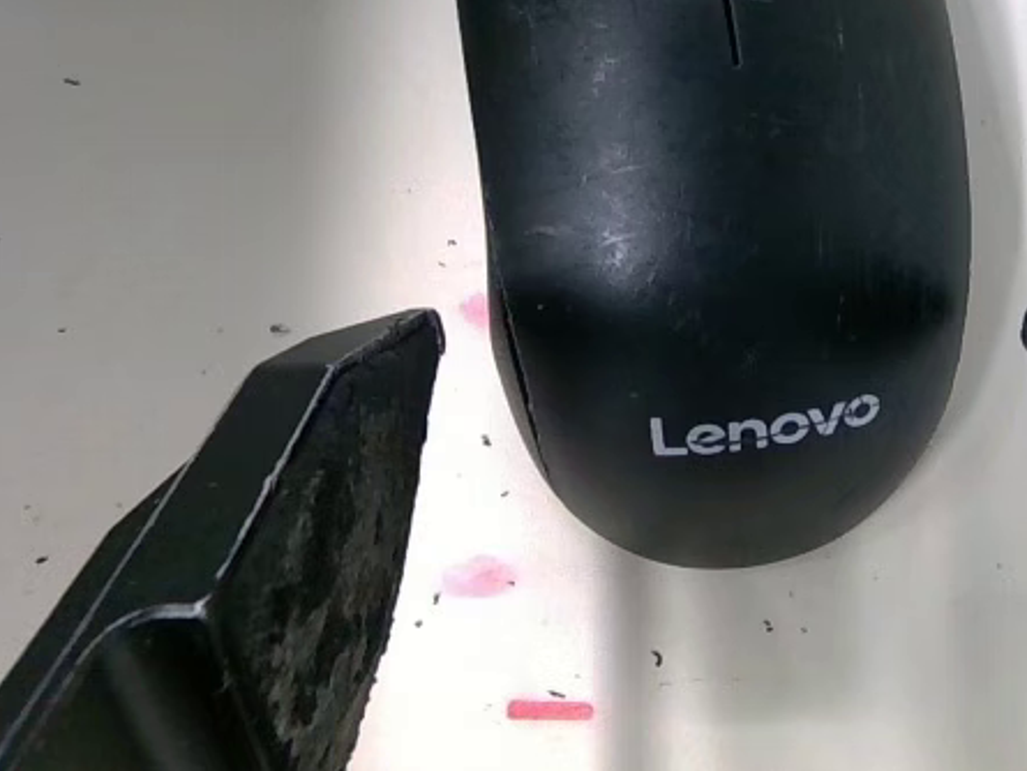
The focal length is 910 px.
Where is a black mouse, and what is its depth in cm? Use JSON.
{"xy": [707, 31], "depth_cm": 10.6}
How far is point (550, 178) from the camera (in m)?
0.10
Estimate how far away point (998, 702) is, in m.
0.13
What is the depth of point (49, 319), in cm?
13.2
